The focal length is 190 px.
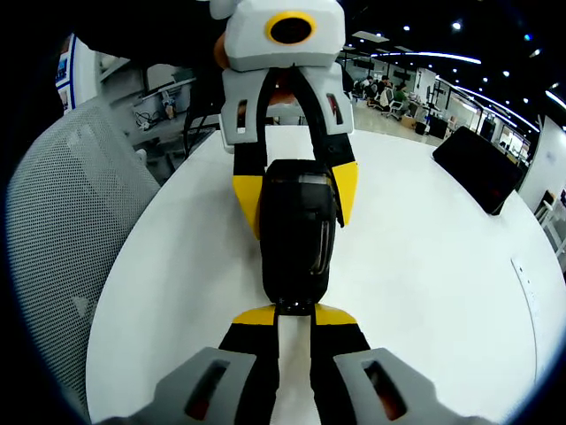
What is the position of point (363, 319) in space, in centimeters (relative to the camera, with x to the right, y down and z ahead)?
(5.5, 7.7, 12.0)

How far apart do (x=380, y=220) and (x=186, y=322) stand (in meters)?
0.216

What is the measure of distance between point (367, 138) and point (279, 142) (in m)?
0.217

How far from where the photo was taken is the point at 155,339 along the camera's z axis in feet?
0.315

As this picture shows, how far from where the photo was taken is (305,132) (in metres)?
0.408

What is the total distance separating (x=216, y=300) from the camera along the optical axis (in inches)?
5.12

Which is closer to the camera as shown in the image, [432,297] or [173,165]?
[432,297]

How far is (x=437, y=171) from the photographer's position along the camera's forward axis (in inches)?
12.25

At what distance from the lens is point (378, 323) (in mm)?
116

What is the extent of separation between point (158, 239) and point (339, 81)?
0.765ft

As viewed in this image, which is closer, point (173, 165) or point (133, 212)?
point (133, 212)

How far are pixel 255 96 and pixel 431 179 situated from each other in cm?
33.8

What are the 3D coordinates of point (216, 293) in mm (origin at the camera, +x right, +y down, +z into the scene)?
(-60, 62, 135)

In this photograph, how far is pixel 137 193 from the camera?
0.702 feet

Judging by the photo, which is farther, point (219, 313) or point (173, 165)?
point (173, 165)

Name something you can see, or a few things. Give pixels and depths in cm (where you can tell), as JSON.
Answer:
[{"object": "case", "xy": [298, 226], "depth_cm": 9.6}, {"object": "grey mesh chair", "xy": [80, 266]}]

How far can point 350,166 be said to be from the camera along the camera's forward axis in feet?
0.416

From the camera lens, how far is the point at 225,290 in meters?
0.137
